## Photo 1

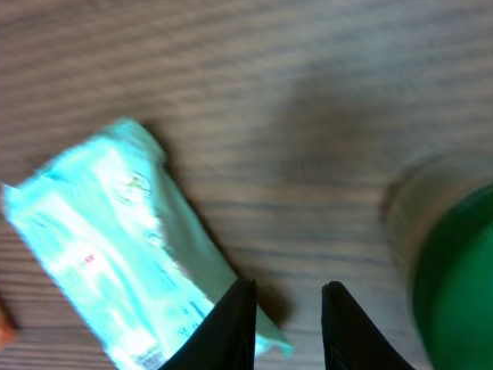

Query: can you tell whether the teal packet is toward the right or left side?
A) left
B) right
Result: A
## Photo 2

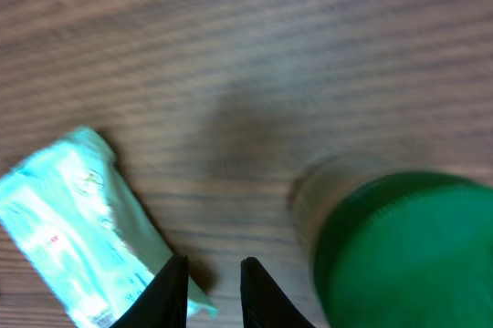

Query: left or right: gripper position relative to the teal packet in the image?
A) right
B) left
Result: A
